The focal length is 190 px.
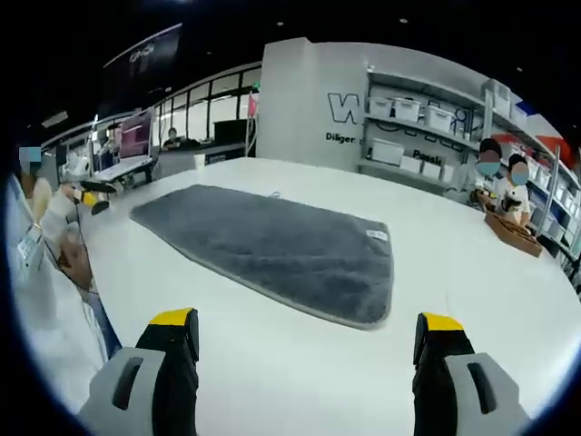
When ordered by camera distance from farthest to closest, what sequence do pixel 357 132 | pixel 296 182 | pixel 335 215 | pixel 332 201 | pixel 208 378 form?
pixel 357 132 → pixel 296 182 → pixel 332 201 → pixel 335 215 → pixel 208 378

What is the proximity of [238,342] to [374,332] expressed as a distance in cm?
16.8

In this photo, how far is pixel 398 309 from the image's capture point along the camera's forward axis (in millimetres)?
242

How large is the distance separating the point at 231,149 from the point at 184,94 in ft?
12.140

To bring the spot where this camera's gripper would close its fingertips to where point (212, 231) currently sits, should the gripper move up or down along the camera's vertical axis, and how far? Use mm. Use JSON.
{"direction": "up", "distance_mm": 48}

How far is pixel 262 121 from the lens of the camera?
2.782m

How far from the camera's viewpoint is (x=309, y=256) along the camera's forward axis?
0.329 meters

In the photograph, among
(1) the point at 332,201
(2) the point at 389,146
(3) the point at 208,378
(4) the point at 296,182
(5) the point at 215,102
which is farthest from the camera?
(5) the point at 215,102

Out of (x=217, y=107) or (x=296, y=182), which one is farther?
(x=217, y=107)

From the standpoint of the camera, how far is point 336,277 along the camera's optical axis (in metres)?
0.293

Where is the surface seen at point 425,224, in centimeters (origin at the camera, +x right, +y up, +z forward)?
(39.7, 0.9, 52.6)

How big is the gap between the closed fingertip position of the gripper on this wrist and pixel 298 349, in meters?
0.103

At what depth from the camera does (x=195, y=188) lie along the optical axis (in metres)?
0.645

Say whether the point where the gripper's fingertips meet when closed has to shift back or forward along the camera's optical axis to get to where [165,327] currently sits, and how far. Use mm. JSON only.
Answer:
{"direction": "back", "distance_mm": 54}

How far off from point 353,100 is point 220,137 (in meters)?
3.155

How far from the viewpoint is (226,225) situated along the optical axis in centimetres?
41.2

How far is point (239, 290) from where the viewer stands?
262mm

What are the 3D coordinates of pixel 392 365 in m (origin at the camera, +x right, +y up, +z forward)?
(0.106, -0.161, 0.163)

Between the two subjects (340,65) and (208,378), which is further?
(340,65)

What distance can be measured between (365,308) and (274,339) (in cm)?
12.9

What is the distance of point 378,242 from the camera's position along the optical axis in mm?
391

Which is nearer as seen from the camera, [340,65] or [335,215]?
[335,215]

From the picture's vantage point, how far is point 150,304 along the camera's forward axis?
199mm

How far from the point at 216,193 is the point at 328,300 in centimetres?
52.2

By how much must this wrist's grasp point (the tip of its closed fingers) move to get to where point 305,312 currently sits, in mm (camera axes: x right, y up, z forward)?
(-6, -57, 112)

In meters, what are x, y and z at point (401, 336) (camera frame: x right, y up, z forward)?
(0.132, -0.143, 0.199)

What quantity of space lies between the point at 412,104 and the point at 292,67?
191.8 cm
